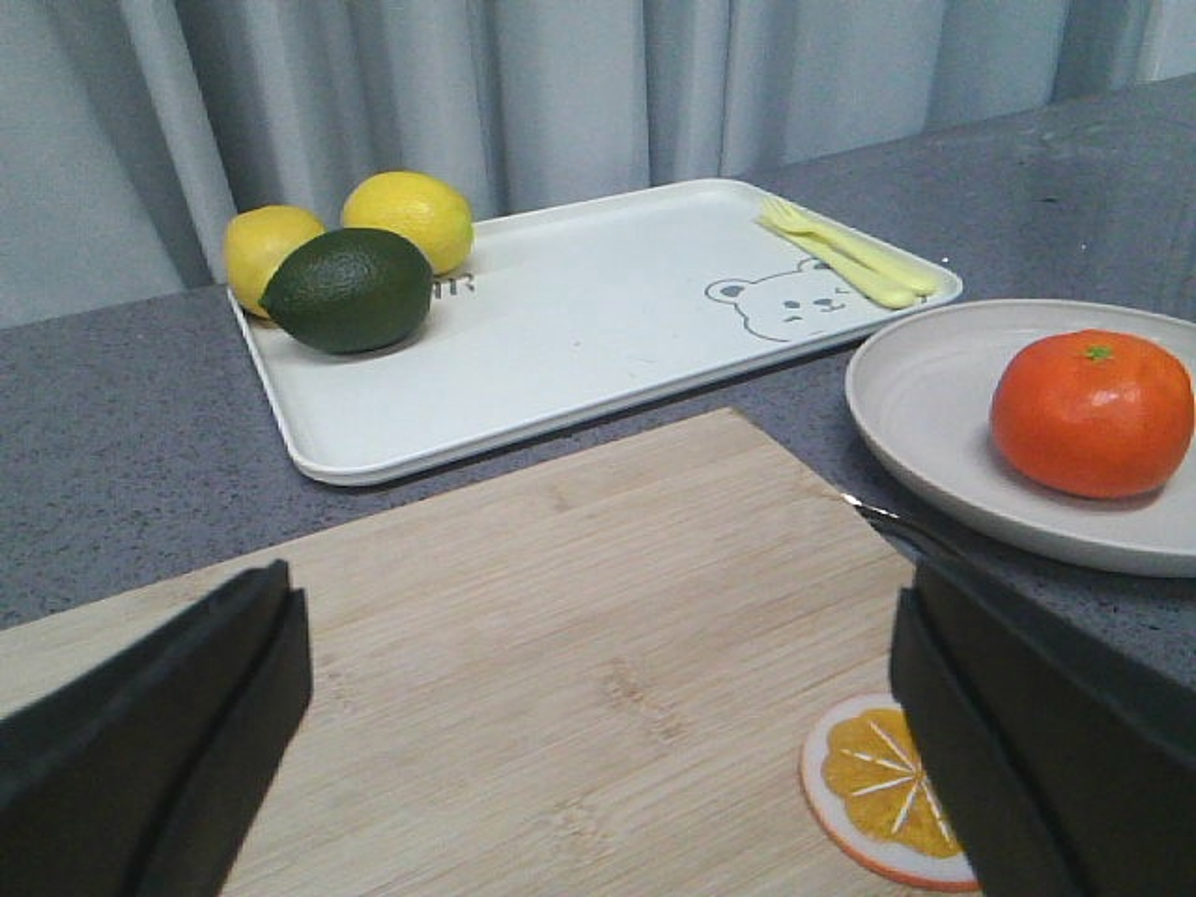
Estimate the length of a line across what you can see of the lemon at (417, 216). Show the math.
Physical span ~ 7.5 cm
Opposite edges: (360, 186), (471, 244)
Span in pixels = sqrt((471 - 360)**2 + (244 - 186)**2) = 125 px
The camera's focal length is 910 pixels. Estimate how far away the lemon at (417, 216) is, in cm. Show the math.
Distance from the camera = focal length * physical span / span in pixels = 910 * 7.5 / 125 = 54.6 cm
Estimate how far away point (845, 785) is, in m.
0.239
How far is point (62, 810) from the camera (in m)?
0.064
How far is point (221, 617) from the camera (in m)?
0.087
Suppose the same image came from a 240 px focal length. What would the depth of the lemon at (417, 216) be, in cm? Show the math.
Distance from the camera = focal length * physical span / span in pixels = 240 * 7.5 / 125 = 14.4 cm
